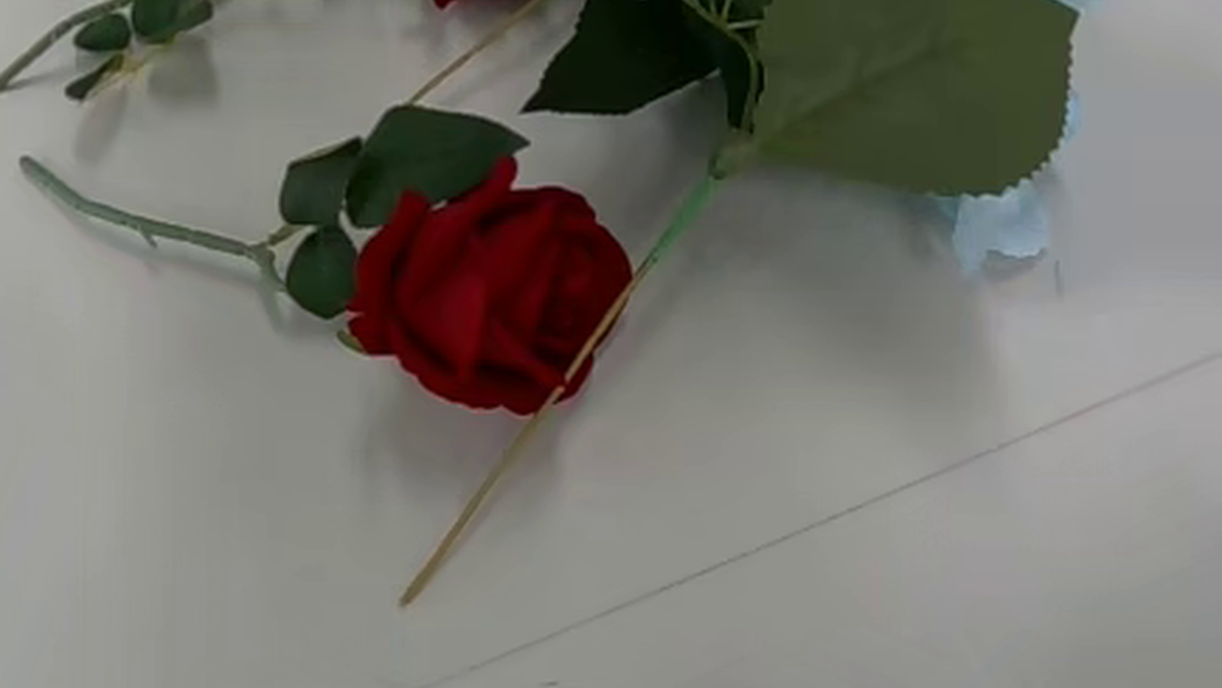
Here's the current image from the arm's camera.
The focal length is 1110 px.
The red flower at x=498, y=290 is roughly 6.9 cm across.
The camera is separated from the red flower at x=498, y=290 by 32.0 cm.
